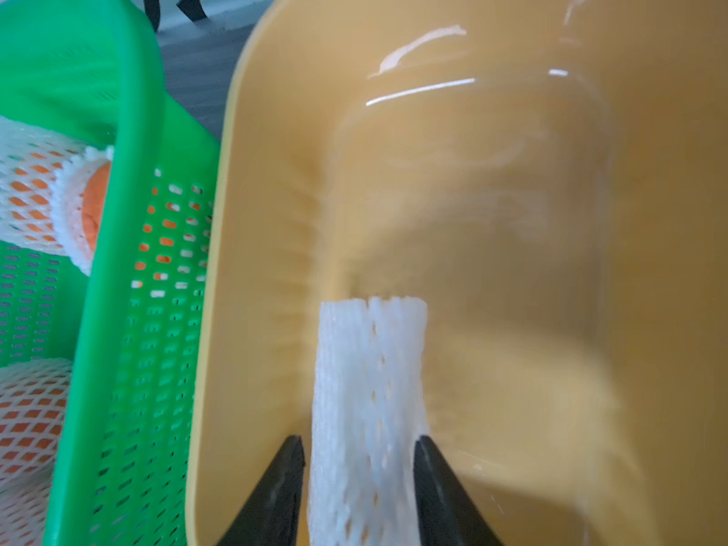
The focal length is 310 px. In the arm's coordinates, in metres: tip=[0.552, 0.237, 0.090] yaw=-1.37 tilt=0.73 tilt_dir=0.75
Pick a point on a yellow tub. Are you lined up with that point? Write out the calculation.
Yellow tub: at (541, 165)
Going straight down, the gripper lands at: (371, 444)
Offset right in the image: about 0.059 m
Offset up in the image: about 0.101 m
Image right, in the arm's axes = (cos(yaw), sin(yaw)) = (cos(-1.37), sin(-1.37)) = (0.199, -0.980)
Image up, in the arm's axes = (-sin(yaw), cos(yaw)) = (0.980, 0.199)
Move = offset right * image right + offset up * image up = 0.059 * (0.199, -0.980) + 0.101 * (0.980, 0.199) = (0.111, -0.038) m
Goal = tip + move = (0.552, 0.237) + (0.111, -0.038) = (0.663, 0.199) m
Distance to move = sqrt(0.111^2 + (-0.038)^2) = 0.117 m
Lined up (within 0.02 m)? 0.117 >= 0.02, so no
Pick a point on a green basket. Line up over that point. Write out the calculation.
Green basket: at (56, 63)
Going straight down, the gripper lands at: (371, 444)
Offset right in the image: about -0.159 m
Offset up in the image: about 0.157 m
Image right, in the arm's axes = (cos(yaw), sin(yaw)) = (cos(-1.37), sin(-1.37)) = (0.199, -0.980)
Image up, in the arm's axes = (-sin(yaw), cos(yaw)) = (0.980, 0.199)
Move = offset right * image right + offset up * image up = -0.159 * (0.199, -0.980) + 0.157 * (0.980, 0.199) = (0.122, 0.187) m
Goal = tip + move = (0.552, 0.237) + (0.122, 0.187) = (0.674, 0.424) m
Distance to move = sqrt(0.122^2 + 0.187^2) = 0.223 m
Already lined up (within 0.02 m)? 0.223 >= 0.02, so no
